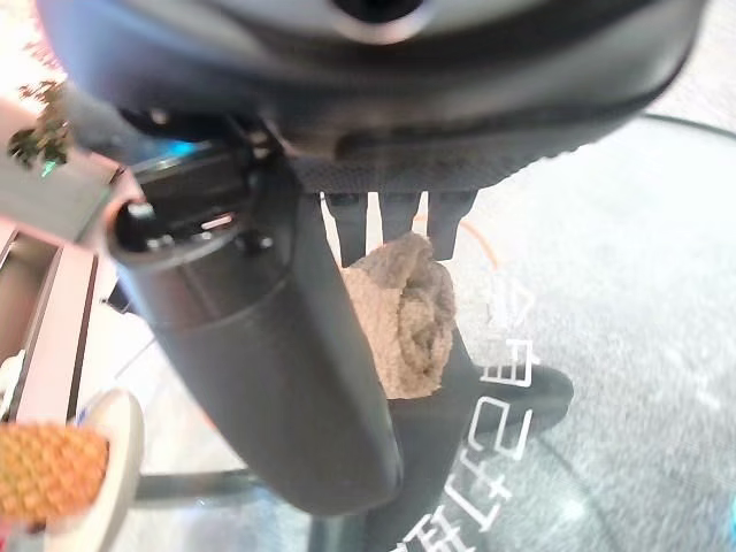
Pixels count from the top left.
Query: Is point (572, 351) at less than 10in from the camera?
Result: no
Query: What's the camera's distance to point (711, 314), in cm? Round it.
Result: 38cm
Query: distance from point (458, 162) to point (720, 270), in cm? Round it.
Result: 50cm
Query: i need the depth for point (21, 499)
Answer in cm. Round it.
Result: 27cm
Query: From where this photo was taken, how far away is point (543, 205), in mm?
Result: 560mm
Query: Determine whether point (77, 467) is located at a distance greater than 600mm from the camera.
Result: no
